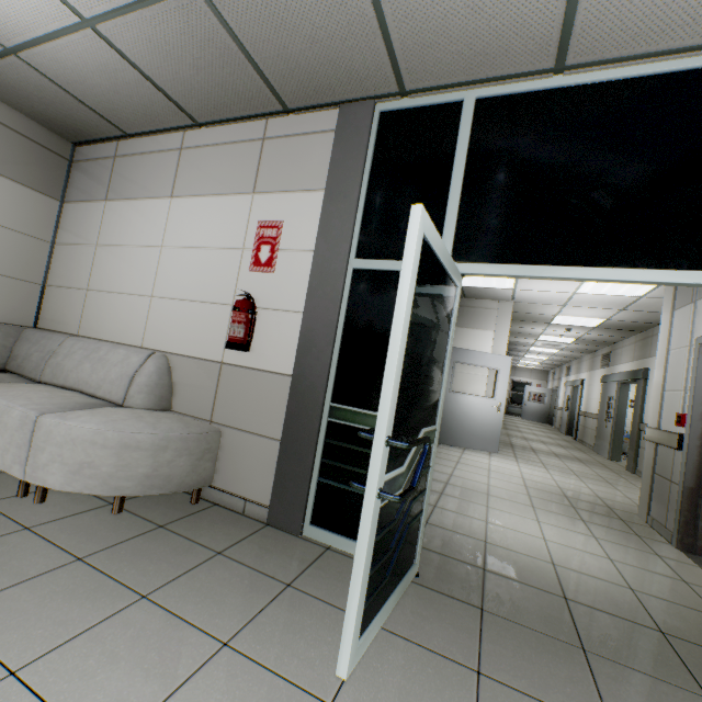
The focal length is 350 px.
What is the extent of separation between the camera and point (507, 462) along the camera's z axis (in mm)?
6633

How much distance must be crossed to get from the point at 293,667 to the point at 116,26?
3907mm

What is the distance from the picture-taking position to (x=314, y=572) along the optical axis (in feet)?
6.92

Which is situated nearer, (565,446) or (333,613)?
(333,613)

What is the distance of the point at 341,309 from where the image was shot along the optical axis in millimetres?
2627

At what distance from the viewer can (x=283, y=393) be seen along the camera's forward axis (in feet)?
8.95

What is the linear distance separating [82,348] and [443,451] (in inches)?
227

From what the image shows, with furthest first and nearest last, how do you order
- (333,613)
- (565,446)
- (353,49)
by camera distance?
(565,446), (353,49), (333,613)

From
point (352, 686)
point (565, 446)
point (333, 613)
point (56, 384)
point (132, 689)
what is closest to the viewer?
point (132, 689)

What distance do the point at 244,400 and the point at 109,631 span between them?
5.24 ft

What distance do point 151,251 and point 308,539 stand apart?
302 centimetres

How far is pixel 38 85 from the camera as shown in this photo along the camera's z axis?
3.16 meters

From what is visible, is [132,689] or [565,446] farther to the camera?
[565,446]

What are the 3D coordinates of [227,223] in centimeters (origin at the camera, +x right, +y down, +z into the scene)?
(-110, -114, 314)

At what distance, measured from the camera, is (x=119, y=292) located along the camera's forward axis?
358 centimetres

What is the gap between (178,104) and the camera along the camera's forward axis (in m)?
3.13

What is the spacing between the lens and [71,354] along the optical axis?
3.35 metres

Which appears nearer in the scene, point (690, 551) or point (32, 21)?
point (32, 21)

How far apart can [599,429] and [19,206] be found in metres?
13.4

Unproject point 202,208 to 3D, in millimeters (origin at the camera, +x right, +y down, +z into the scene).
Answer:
(-1387, -1326, 3275)

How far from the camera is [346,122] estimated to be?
2.76m

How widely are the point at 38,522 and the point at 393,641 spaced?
2182 millimetres

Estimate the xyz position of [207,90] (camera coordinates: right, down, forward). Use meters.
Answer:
(-1.17, -2.13, 2.87)
